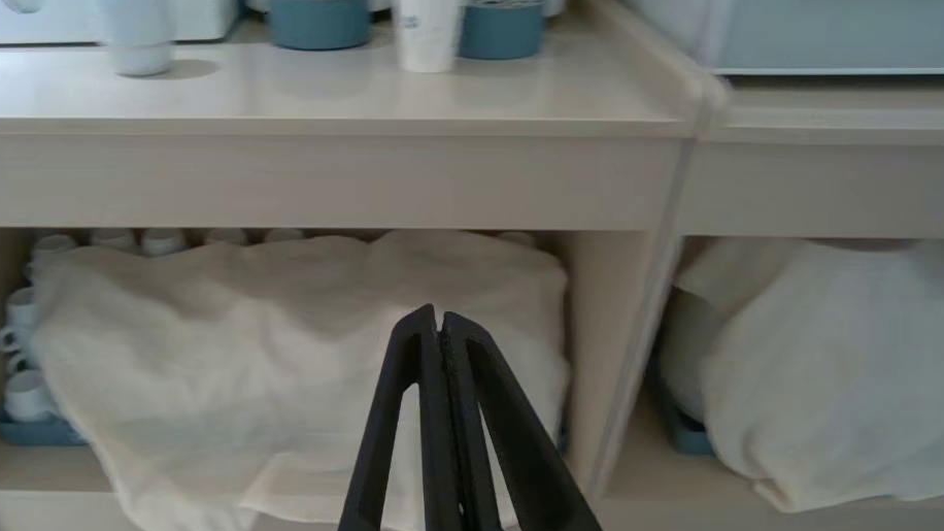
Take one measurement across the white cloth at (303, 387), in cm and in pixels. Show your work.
True size: about 38.1 cm
Opposite edges: (296, 241), (310, 520)
Size in the image = sqrt((310 - 296)^2 + (520 - 241)^2) = 279 px
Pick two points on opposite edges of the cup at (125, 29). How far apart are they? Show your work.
True size: about 7.3 cm
Opposite edges: (97, 35), (173, 21)
Size in the image = sqrt((173 - 97)^2 + (35 - 21)^2) = 77 px
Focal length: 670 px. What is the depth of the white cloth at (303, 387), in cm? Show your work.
Distance = focal length * true size / size in the image = 670 * 38.1 / 279 = 91.5 cm
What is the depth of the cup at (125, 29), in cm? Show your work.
Distance = focal length * true size / size in the image = 670 * 7.3 / 77 = 63.5 cm
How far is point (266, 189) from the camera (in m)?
0.604
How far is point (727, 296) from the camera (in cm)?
83.0
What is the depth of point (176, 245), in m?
0.979
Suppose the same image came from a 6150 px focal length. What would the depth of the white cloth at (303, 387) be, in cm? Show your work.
Distance = focal length * true size / size in the image = 6150 * 38.1 / 279 = 839.8 cm
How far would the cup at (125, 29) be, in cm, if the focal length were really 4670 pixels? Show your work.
Distance = focal length * true size / size in the image = 4670 * 7.3 / 77 = 442.7 cm
